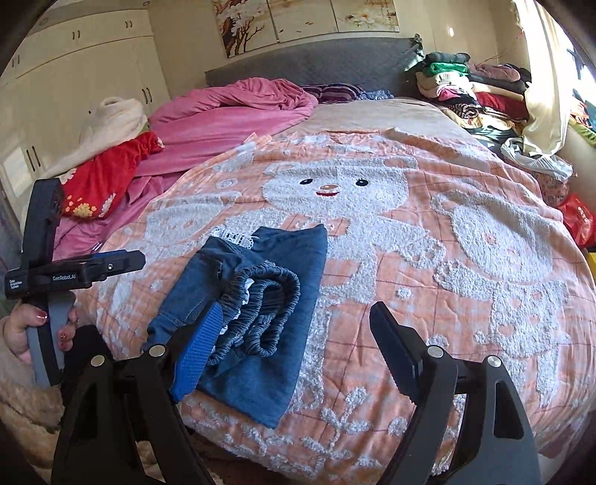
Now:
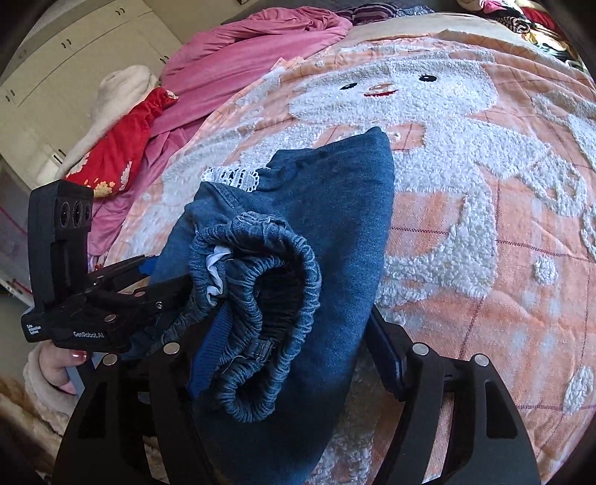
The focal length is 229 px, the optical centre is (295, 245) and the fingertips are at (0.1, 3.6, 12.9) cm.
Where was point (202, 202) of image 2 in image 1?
[215, 250]
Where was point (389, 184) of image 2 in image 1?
[324, 254]
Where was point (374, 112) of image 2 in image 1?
[321, 208]
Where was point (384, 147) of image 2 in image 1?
[324, 236]
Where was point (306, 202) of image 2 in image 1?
[281, 259]
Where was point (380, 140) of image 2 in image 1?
[323, 232]
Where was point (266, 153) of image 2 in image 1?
[246, 224]
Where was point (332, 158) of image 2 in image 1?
[297, 239]
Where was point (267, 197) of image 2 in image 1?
[257, 254]
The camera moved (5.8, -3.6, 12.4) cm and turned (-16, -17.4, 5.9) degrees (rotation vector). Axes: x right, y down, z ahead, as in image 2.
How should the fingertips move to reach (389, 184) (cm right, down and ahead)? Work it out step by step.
Same point in image 1: (324, 254)
Lens distortion: too large to triangulate
Depth by eye ~ 11.2 cm
Right of the camera ~ 5.0 cm
Down from the camera ~ -3.2 cm
From the fingertips = (right, down, depth) - fingertips = (5.0, -3.2, 11.2) - (0.1, 3.6, 12.9) = (4.9, -6.8, -1.7) cm
Would closing now pinch that exact spot? no
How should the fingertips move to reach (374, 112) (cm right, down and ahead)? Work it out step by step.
Same point in image 1: (321, 208)
Lens distortion: too large to triangulate
Depth by eye ~ 19.3 cm
Right of the camera ~ 7.9 cm
Down from the camera ~ -13.4 cm
From the fingertips = (right, down, depth) - fingertips = (7.9, -13.4, 19.3) - (0.1, 3.6, 12.9) = (7.8, -17.0, 6.4) cm
Would closing now pinch that exact spot? no
